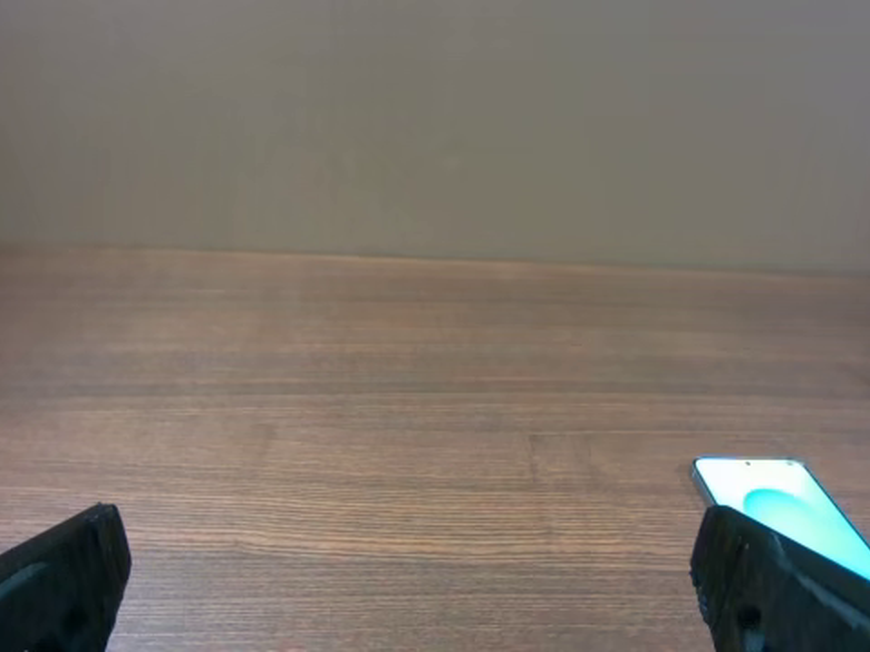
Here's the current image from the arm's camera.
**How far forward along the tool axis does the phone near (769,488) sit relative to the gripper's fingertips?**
approximately 19.5 cm

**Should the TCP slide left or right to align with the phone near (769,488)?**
right

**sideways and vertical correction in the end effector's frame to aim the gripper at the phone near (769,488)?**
20.6 cm to the right, then 16.3 cm down

